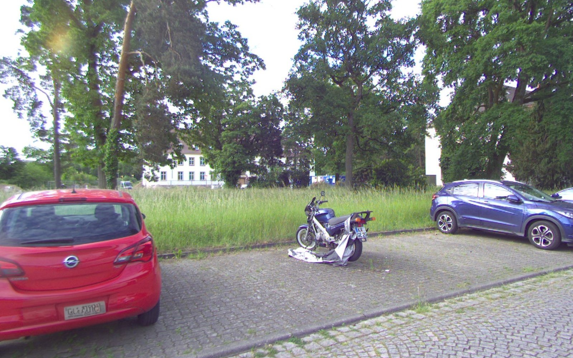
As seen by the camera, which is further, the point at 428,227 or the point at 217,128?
the point at 217,128

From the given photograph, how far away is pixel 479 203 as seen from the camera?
31.3 feet

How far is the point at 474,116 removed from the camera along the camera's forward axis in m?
27.4

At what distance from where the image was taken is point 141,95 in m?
20.4

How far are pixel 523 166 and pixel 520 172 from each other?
1506mm

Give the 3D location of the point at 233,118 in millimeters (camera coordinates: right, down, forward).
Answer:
(-7505, -8255, 50535)

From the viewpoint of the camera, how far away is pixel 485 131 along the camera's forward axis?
1026 inches

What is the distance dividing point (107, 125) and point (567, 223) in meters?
28.3

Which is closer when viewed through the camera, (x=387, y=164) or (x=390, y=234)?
(x=390, y=234)

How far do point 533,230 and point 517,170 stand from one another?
42.3 metres

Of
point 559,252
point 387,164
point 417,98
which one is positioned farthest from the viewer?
point 387,164

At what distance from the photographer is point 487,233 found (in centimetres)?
1007

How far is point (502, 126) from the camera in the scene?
81.6 feet

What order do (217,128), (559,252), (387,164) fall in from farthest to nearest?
(217,128), (387,164), (559,252)

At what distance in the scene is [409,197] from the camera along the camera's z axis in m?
12.0

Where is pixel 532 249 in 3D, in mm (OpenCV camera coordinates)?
(5591, 1537, 7908)

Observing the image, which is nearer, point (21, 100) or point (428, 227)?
point (428, 227)

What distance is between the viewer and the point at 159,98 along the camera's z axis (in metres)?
23.3

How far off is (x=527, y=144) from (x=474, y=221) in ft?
133

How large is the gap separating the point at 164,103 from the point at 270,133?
3104 cm

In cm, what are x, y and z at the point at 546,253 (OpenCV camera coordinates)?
(561, 155, 751)

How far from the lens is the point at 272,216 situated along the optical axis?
940cm

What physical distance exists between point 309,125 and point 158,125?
36.2 feet
